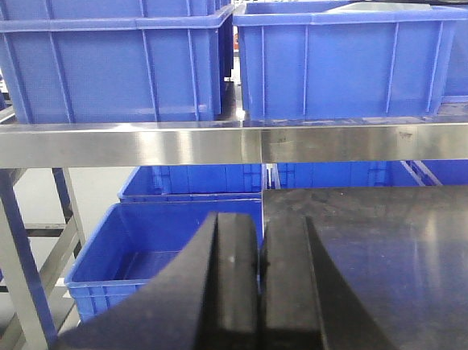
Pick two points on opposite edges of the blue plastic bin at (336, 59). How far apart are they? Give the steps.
Real size ≈ 32.1 cm
Endpoints: (241, 62), (449, 57)
Size in the image = sqrt((449 - 241)^2 + (62 - 57)^2) = 208 px
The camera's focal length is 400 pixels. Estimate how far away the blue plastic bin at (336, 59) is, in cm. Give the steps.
Distance from the camera = focal length * real size / size in the image = 400 * 32.1 / 208 = 61.7 cm
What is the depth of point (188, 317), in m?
0.067
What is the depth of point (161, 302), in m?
0.073
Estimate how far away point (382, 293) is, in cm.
41.6
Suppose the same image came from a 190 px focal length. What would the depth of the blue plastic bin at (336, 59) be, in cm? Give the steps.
Distance from the camera = focal length * real size / size in the image = 190 * 32.1 / 208 = 29.3 cm
